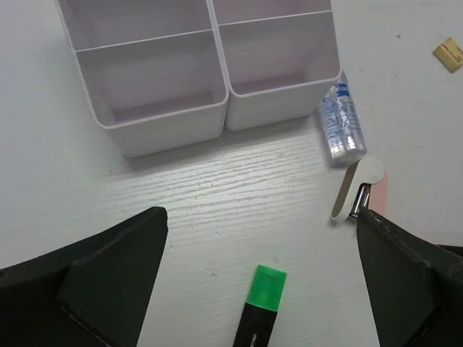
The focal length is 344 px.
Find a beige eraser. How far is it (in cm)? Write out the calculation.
Position in the image: (451, 54)
Edges: (440, 43), (460, 66)
Size in the image = √((460 − 440)² + (66 − 43)²) = 30 px
Actual size ≈ 3.5 cm
Distance = focal length × actual size / size in the image = 344 × 3.5 / 30 = 40.1 cm
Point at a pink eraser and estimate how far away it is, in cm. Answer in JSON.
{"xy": [377, 196], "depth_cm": 30.7}
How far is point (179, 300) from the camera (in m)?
0.278
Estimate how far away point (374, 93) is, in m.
0.363
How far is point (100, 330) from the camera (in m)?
0.095
